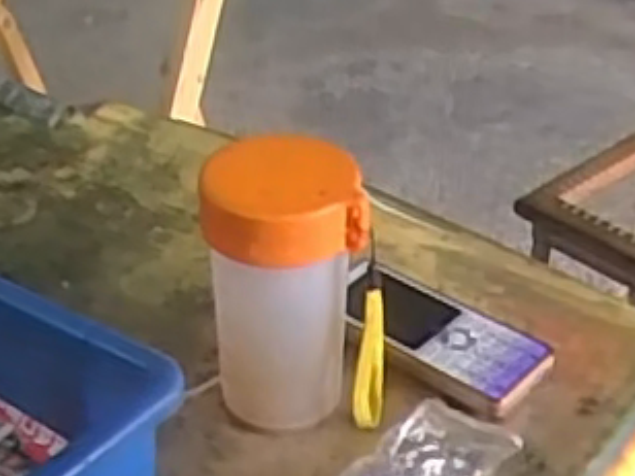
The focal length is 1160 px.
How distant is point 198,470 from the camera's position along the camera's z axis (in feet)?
1.759

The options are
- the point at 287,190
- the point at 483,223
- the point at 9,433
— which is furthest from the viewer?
the point at 483,223

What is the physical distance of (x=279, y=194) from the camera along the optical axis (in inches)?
19.29

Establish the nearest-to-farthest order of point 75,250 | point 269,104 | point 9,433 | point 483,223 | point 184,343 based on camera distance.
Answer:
point 9,433
point 184,343
point 75,250
point 483,223
point 269,104

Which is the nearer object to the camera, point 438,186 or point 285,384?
point 285,384

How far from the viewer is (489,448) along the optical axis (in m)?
0.528

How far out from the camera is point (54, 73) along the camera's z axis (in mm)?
2305

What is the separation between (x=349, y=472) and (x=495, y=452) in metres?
0.067

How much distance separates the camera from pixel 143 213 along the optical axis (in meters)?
0.714

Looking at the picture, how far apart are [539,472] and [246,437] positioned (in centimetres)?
13.8

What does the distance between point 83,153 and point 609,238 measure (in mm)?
556

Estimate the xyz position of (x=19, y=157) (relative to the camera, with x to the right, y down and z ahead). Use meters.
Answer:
(-0.200, -0.054, 0.772)

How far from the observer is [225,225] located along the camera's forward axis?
0.488 meters

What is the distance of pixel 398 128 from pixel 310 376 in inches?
55.66

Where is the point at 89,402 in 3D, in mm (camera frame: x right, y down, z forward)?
(-103, 75, 519)

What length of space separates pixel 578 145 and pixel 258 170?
1477 millimetres

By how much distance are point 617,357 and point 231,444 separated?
20.6 cm

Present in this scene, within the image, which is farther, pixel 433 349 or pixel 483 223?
pixel 483 223

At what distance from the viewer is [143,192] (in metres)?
0.737

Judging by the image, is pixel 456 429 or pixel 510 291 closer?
pixel 456 429

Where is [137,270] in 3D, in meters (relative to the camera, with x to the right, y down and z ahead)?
(-0.104, 0.019, 0.664)

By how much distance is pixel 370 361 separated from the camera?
54.2cm

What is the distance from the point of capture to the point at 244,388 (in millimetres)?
549
